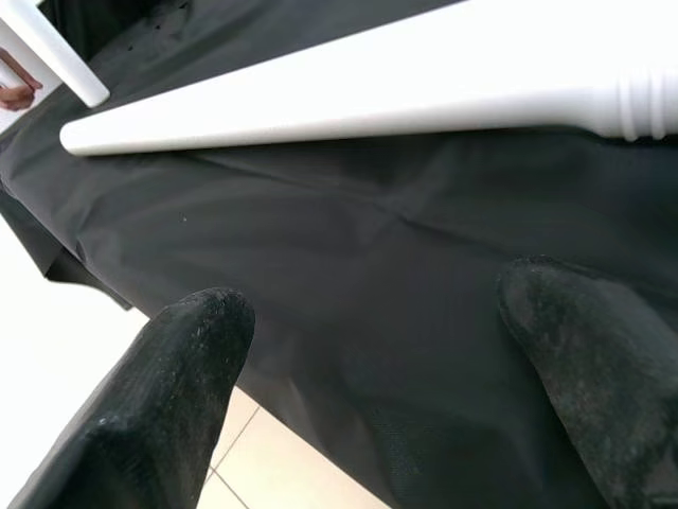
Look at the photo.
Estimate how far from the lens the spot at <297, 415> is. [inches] 4.7in.
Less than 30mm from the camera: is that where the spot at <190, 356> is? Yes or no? No.
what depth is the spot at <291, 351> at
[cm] 12.7cm.
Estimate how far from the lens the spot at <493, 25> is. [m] 0.110m.
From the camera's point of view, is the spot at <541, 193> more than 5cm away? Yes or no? Yes.
